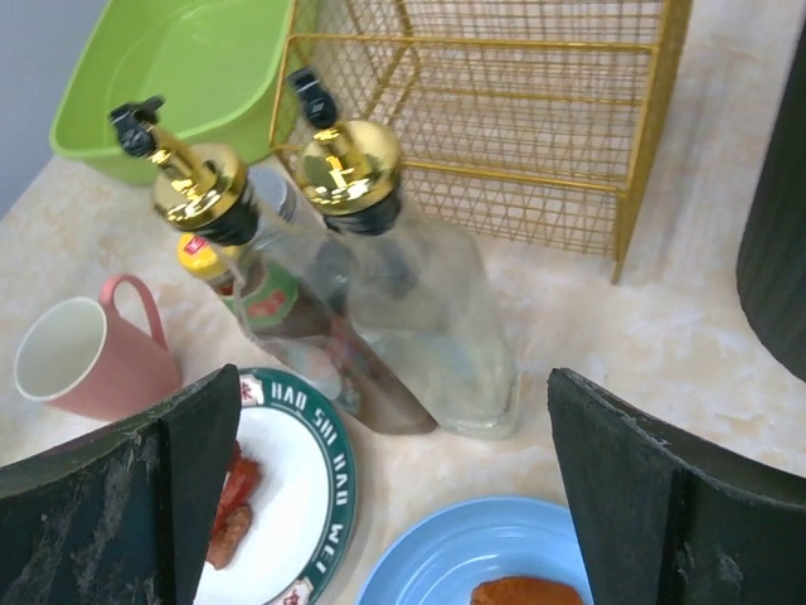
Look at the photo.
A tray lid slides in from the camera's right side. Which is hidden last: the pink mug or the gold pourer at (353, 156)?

The pink mug.

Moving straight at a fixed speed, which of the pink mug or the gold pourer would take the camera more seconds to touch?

The pink mug.

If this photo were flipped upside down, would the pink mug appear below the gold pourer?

No.

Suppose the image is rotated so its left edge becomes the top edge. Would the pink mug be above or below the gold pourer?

Above.

